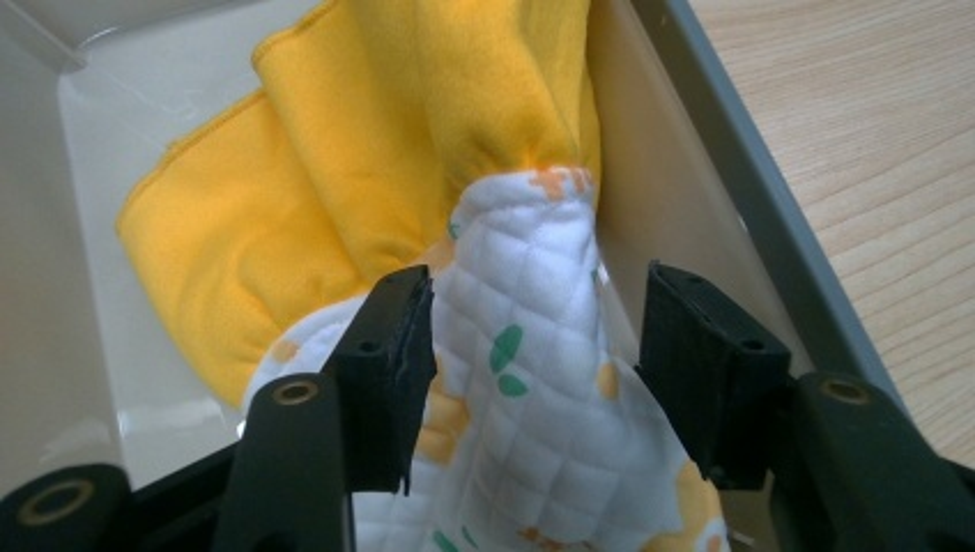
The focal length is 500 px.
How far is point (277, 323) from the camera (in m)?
0.138
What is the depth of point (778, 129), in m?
0.201
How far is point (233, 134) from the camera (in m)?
0.150
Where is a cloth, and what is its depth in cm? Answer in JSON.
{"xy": [408, 90], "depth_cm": 11.6}
